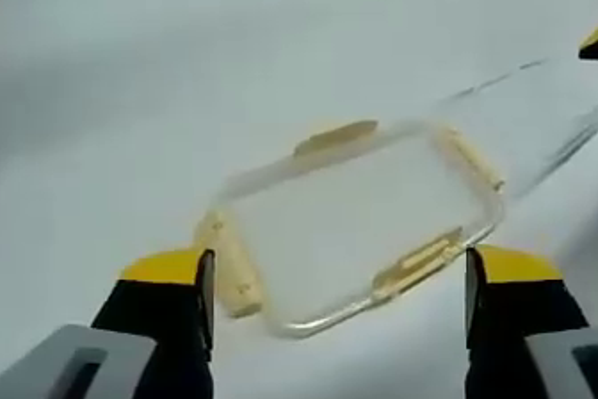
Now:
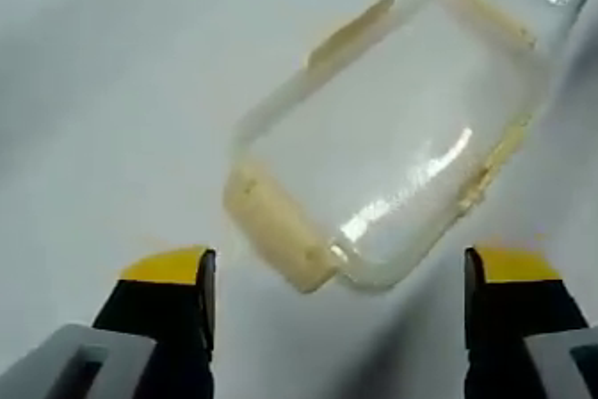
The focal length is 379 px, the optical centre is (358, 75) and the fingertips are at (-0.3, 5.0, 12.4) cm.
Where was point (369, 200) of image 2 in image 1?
[305, 266]
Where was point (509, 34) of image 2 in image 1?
[479, 175]
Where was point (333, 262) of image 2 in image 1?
[259, 300]
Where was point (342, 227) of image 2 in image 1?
[277, 278]
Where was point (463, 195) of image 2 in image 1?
[380, 285]
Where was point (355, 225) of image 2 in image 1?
[287, 280]
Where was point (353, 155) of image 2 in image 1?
[306, 230]
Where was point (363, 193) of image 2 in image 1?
[303, 260]
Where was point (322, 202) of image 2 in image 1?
[268, 256]
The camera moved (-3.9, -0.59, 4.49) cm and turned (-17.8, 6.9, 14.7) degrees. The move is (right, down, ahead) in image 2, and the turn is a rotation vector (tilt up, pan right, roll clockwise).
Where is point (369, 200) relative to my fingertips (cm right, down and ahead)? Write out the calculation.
Same point in image 1: (305, 266)
Lens distortion: large, but it has little effect on this depth
With the camera's turn undone = (305, 266) rotated by (17.8, -6.9, -14.7) degrees = (298, 149)
Parallax in x = 298 - 369 = -71 px
Pixels from centre = 298 - 358 = -60 px
Depth = (focal length * move right - pixels from centre * move ahead) / parallax = (379 * (-3.9) - (-60) * 4.49) / (-71) = (-1478.1 - (-269.4)) / (-71) = -1208.7 / (-71) = 17.0 cm
Right of the camera ≈ 0.5 cm
Down from the camera ≈ 5.8 cm
From the fingertips = (right, down, depth) - fingertips = (0.5, 5.8, 17.0) - (-0.3, 5.0, 12.4) = (0.8, 0.8, 4.6) cm
If I closed now, would that point be between the fingertips? no
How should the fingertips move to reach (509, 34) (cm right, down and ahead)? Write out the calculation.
Same point in image 1: (479, 175)
Lens distortion: small
With the camera's turn undone = (479, 175) rotated by (17.8, -6.9, -14.7) degrees = (434, 29)
Parallax in x = 434 - 509 = -75 px
Pixels from centre = 434 - 358 = 76 px
Depth = (focal length * move right - pixels from centre * move ahead) / parallax = (379 * (-3.9) - 76 * 4.49) / (-75) = (-1478.1 - 341.24) / (-75) = -1819.34 / (-75) = 24.3 cm
Right of the camera ≈ 10.4 cm
Down from the camera ≈ -2.8 cm
From the fingertips = (right, down, depth) - fingertips = (10.4, -2.8, 24.3) - (-0.3, 5.0, 12.4) = (10.7, -7.8, 11.9) cm
If I closed now, would that point be between the fingertips? no
